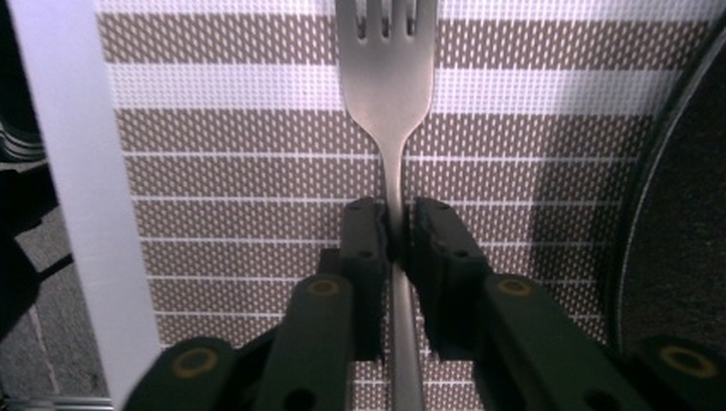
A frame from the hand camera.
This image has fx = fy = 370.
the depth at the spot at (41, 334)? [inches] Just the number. 32.3
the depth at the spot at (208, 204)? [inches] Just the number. 4.3
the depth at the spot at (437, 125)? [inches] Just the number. 3.9
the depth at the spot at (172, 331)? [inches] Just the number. 4.9
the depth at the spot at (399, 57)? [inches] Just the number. 3.7
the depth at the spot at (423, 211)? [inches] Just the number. 3.5
